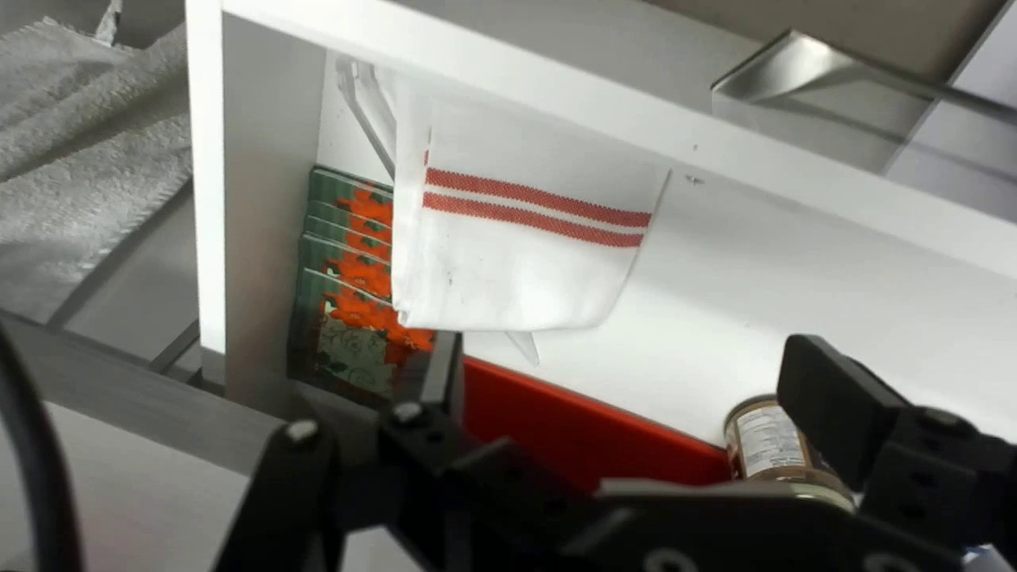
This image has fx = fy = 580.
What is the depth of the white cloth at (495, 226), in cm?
36.9
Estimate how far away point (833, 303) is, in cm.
37.9
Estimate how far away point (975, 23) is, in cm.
30.8
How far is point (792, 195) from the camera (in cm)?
20.6
